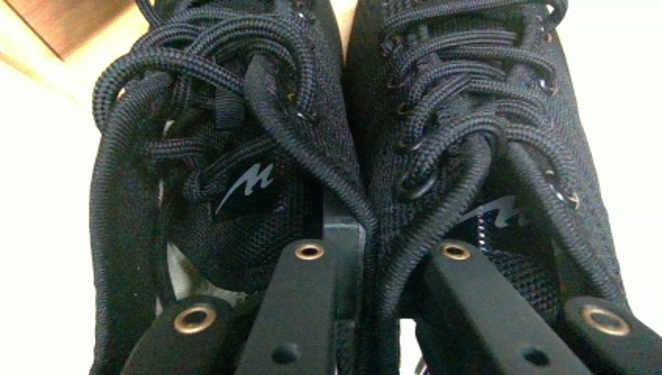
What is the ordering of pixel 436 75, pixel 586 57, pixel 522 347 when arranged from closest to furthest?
1. pixel 522 347
2. pixel 436 75
3. pixel 586 57

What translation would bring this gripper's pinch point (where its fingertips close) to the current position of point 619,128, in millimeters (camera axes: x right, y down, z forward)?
(157, -42, 81)

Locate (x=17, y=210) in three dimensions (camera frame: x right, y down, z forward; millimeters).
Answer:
(-182, 13, 195)

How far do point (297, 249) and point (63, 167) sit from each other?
19.7 centimetres

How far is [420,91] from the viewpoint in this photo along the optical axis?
97 millimetres

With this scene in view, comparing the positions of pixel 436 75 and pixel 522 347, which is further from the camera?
pixel 436 75

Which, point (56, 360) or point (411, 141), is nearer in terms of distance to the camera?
point (411, 141)

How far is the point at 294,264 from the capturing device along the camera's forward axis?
71mm

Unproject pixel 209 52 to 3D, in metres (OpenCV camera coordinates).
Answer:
(-0.034, -0.037, 0.093)

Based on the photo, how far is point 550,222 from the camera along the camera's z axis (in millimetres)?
79

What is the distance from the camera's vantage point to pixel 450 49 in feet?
0.355

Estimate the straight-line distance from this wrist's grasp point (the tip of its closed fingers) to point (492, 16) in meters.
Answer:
0.079

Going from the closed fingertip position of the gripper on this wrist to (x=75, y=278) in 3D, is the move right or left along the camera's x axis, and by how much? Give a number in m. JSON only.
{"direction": "left", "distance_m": 0.151}

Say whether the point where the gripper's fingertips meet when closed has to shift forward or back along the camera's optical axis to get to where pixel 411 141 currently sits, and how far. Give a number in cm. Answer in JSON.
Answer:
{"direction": "back", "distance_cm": 2.3}

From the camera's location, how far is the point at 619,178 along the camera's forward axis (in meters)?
0.188

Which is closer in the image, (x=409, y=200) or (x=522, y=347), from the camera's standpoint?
(x=522, y=347)

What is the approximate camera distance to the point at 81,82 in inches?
7.98

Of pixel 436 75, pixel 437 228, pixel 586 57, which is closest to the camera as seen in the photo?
pixel 437 228

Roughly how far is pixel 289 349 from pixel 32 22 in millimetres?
279

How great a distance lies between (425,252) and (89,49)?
24.0 cm

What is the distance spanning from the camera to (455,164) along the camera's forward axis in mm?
85

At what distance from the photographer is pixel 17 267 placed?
18.8 centimetres

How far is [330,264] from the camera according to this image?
71 mm

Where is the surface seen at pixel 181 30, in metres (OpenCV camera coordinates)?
(-0.043, -0.045, 0.097)

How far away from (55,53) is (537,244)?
0.272 meters
